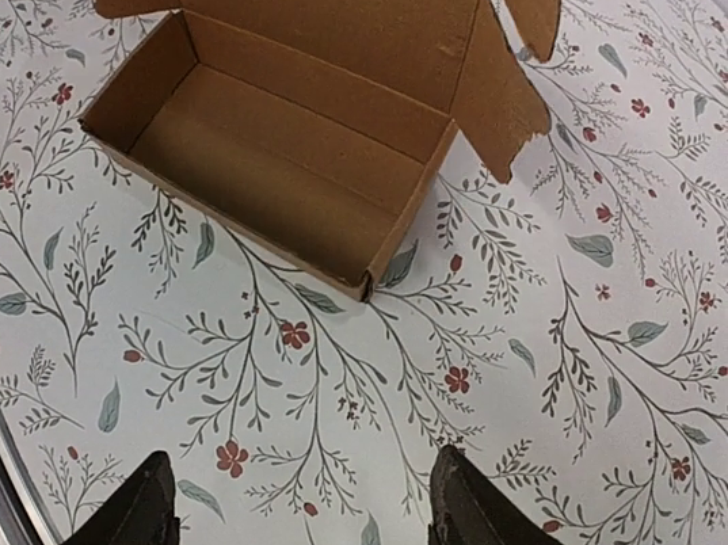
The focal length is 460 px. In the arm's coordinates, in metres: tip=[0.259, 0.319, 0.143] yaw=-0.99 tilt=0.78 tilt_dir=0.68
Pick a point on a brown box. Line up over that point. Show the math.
Brown box: pixel (298, 102)
Spot straight below the gripper: (327, 429)
Offset right in the image ≈ -0.009 m
Offset up in the image ≈ 0.188 m
Image right, in the arm's axes = (cos(yaw), sin(yaw)) = (cos(-0.99), sin(-0.99)) = (0.549, -0.836)
Image up, in the arm's axes = (-sin(yaw), cos(yaw)) = (0.836, 0.549)
Move = offset right · image right + offset up · image up = -0.009 · (0.549, -0.836) + 0.188 · (0.836, 0.549) = (0.152, 0.111) m
Goal = tip + move = (0.259, 0.319) + (0.152, 0.111) = (0.411, 0.430) m
Length of the move = √(0.152² + 0.111²) = 0.188 m
Already lined up (within 0.02 m)? 0.188 ≥ 0.02, so no
